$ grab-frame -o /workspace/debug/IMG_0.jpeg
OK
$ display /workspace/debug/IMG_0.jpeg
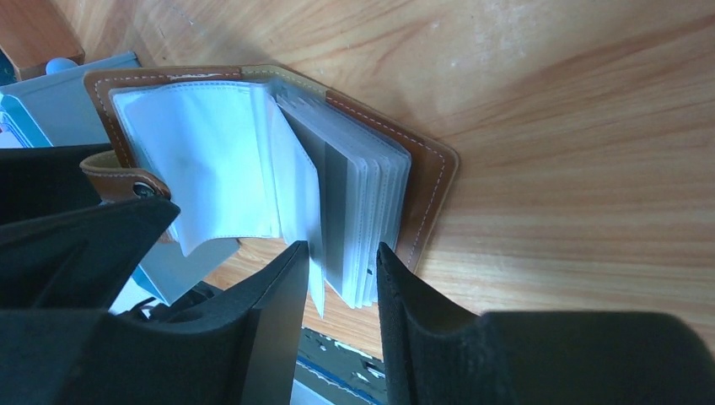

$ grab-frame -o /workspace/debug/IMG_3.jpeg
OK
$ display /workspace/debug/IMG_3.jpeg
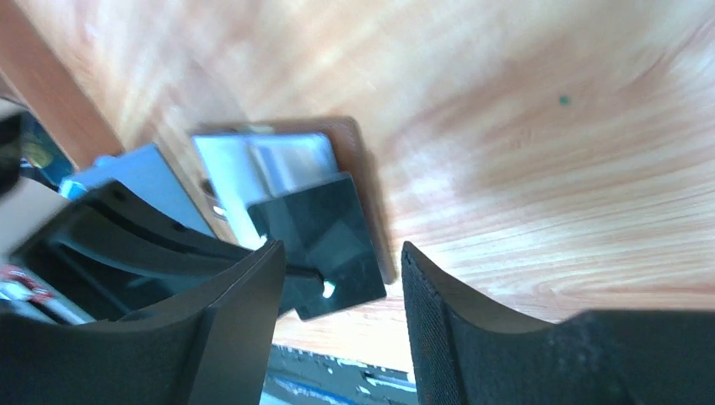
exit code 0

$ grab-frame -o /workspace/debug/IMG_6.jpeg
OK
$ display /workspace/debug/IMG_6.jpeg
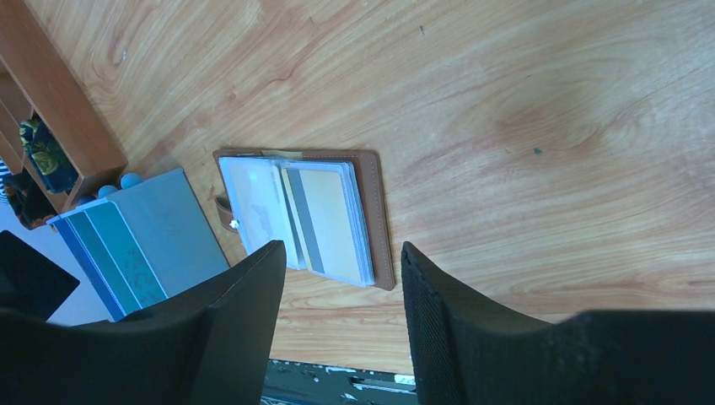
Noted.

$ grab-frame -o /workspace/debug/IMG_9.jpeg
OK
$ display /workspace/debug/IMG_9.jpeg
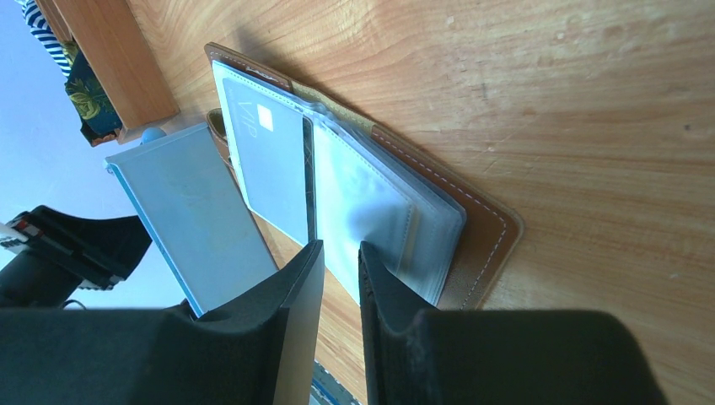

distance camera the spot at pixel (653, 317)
Roughly 3 inches.
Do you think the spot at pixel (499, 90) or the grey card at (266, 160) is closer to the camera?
The spot at pixel (499, 90).
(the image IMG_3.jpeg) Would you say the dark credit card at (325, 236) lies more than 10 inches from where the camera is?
Nope.
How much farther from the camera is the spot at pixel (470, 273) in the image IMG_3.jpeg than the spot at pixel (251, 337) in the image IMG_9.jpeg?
5 inches.
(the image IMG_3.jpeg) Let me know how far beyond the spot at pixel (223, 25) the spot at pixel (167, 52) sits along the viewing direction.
Roughly 2 inches.
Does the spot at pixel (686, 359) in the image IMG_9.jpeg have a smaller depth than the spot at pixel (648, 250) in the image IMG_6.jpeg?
Yep.
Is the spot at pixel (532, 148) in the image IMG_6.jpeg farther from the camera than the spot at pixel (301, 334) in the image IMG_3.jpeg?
Nope.
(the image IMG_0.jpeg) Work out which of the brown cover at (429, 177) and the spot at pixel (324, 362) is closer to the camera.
The brown cover at (429, 177).
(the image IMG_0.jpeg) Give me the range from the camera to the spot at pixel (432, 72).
Roughly 4 inches.
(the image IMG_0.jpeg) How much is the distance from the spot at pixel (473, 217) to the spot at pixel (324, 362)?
Roughly 10 inches.
